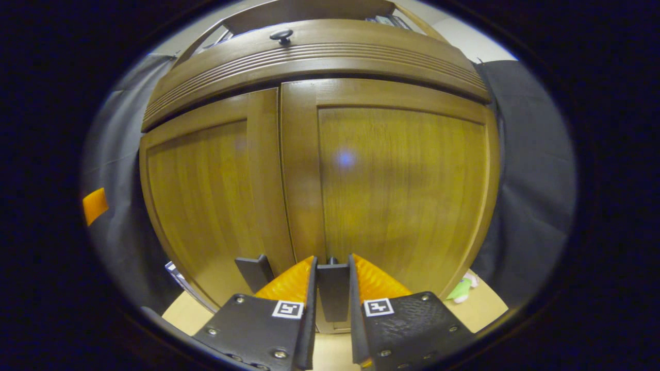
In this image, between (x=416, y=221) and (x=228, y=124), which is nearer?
(x=228, y=124)

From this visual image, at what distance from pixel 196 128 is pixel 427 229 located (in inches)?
11.31

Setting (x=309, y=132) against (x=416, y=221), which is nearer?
(x=309, y=132)

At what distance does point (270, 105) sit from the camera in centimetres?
12.3

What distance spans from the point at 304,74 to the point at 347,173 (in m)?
0.114

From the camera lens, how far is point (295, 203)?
0.466 ft

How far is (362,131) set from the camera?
13.0 cm

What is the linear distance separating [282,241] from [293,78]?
0.594 ft

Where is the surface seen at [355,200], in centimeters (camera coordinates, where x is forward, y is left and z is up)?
(14.6, -2.3, -1.1)

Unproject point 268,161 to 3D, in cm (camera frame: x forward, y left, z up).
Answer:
(13.4, 5.3, 2.8)

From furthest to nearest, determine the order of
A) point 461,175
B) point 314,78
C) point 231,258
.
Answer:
1. point 231,258
2. point 461,175
3. point 314,78

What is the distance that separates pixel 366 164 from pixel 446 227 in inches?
5.30

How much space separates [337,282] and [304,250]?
0.162ft

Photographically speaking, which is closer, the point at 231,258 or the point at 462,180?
the point at 462,180

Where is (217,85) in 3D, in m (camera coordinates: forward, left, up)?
(0.113, 0.123, 0.129)

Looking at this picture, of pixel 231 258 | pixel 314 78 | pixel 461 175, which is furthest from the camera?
pixel 231 258

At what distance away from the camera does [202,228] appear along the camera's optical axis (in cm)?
15.7

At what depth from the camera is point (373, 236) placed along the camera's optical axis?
15.7cm

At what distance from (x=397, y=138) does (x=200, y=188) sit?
211mm

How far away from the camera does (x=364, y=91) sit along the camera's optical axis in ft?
0.386

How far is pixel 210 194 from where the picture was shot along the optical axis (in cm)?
14.6

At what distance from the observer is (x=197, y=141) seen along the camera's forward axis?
13.1 centimetres

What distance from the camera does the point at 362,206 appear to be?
0.485 feet
